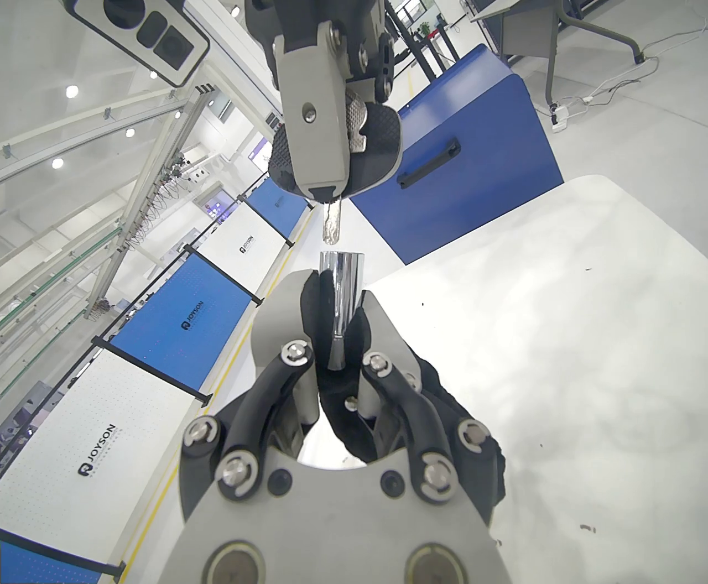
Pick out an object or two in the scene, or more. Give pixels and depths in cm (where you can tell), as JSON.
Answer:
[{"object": "key blade", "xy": [332, 224]}, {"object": "chrome cylinder lock", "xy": [343, 276], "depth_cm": 12.2}]

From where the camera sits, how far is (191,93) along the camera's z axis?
180.19 inches

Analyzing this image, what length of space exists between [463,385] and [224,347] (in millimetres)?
3378

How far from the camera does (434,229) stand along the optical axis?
2.183ft

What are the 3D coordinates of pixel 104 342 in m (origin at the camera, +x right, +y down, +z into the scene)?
(-2.263, 0.439, 2.448)

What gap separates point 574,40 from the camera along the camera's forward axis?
7.143 feet

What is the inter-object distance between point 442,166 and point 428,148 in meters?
0.047

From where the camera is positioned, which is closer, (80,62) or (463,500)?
(463,500)

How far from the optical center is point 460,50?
3.520 meters

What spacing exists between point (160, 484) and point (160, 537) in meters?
0.686

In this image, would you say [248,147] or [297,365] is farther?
[248,147]

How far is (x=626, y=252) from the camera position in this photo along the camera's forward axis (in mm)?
321

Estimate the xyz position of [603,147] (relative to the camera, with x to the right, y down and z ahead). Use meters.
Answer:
(1.366, -0.773, 1.245)

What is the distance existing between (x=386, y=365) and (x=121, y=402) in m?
3.274

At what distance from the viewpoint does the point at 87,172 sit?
12.941ft

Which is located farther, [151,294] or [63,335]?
[63,335]

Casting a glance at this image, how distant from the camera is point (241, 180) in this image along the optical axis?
5.781 m

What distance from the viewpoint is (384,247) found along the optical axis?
7.215ft
